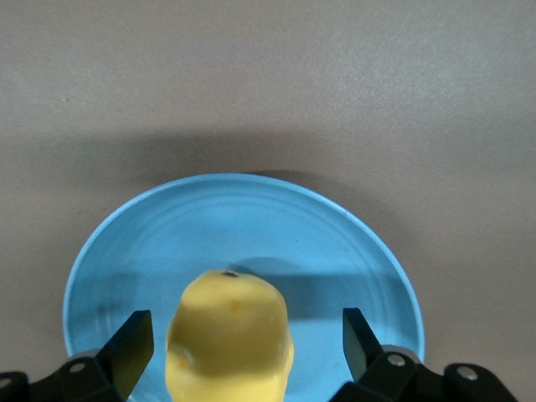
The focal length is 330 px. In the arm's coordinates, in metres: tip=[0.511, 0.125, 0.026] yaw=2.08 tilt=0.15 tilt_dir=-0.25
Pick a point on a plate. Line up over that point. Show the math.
Plate: pixel (269, 228)
Where the gripper would land: (248, 320)
Error right in the picture: about 0.009 m
Error up in the picture: about 0.041 m
Picture right, in the arm's axes = (cos(yaw), sin(yaw)) = (cos(2.08), sin(2.08)) = (-0.487, 0.873)
Picture up, in the arm's axes = (-sin(yaw), cos(yaw)) = (-0.873, -0.487)
Move = error right * picture right + error up * picture up = 0.009 * (-0.487, 0.873) + 0.041 * (-0.873, -0.487) = (-0.040, -0.012) m
New position = tip + move = (0.511, 0.125) + (-0.040, -0.012) = (0.471, 0.113) m
Length of the move = sqrt((-0.040)^2 + (-0.012)^2) = 0.042 m
Already lined up (within 0.02 m)? 0.042 >= 0.02, so no
